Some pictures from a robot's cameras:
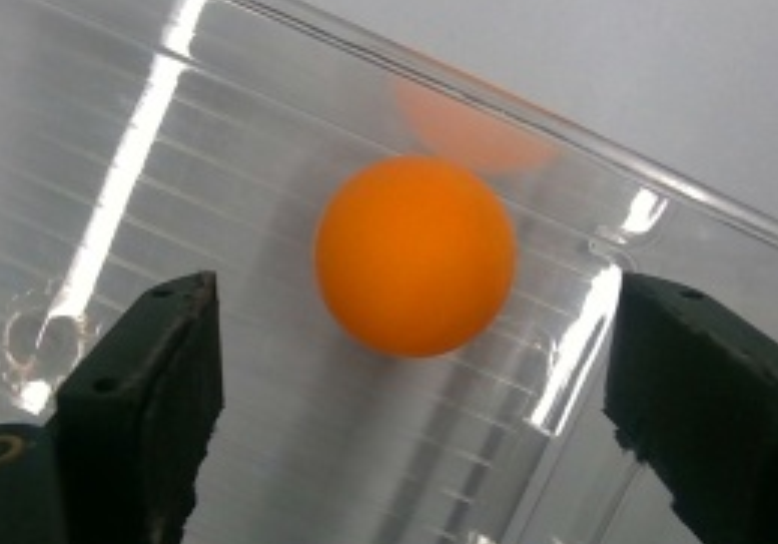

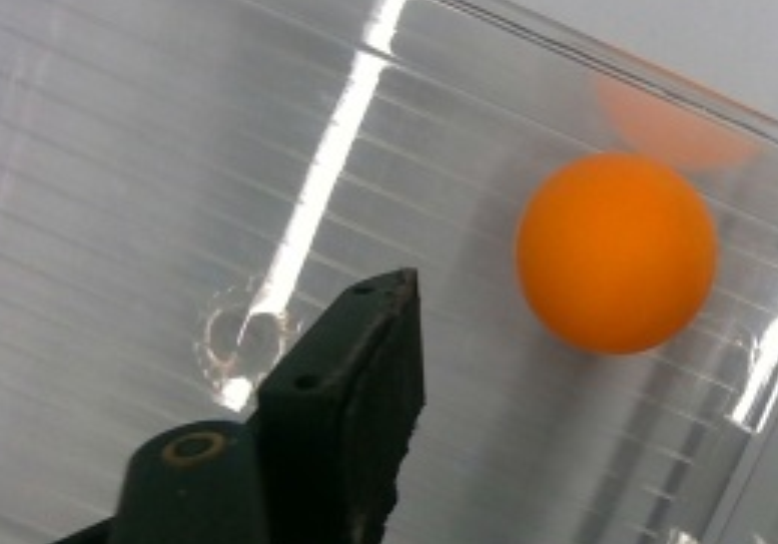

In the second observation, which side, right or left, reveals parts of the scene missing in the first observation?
Left
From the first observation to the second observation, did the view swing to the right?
No
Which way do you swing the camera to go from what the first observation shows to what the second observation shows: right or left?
Left
